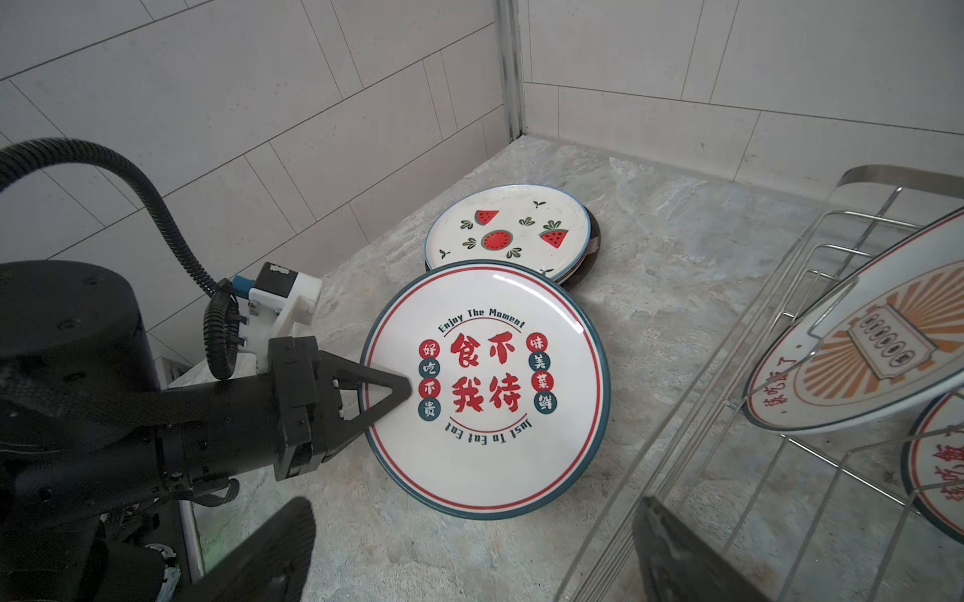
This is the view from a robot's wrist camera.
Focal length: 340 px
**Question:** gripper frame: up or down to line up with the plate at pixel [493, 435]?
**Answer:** In the gripper's frame, pointing straight at the plate at pixel [493, 435] requires the gripper to move down.

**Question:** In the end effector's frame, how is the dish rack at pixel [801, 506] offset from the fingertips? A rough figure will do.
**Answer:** Using the gripper's own axes, the move from the fingertips to the dish rack at pixel [801, 506] is 24cm to the right, 13cm down and 9cm forward.

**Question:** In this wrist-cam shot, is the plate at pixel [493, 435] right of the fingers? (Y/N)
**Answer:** Y

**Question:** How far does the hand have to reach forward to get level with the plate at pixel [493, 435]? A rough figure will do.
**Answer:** It's 14cm.

